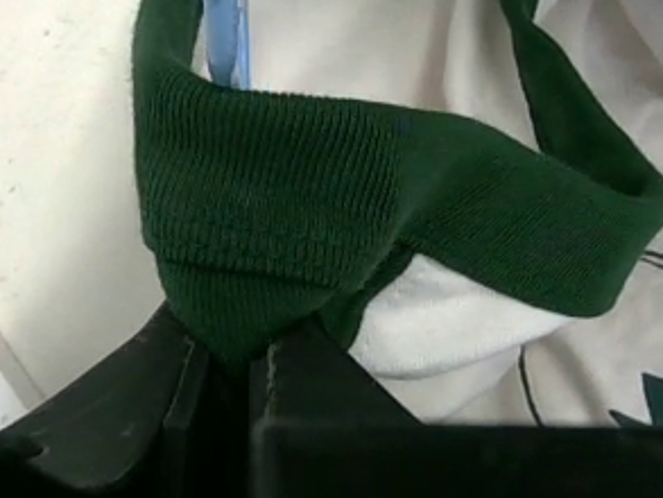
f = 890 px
depth order the spot at <21, 28> vs the spot at <616, 254> - farther: the spot at <21, 28>
depth reading for the spot at <555, 245>: 6.5 inches
estimated 3D distance, the spot at <616, 254> to the spot at <155, 438>: 4.6 inches
estimated depth of the spot at <614, 159>: 8.2 inches
distance from camera to the spot at <272, 182>: 4.6 inches
line length the spot at <424, 238> to the spot at <614, 159>: 3.1 inches
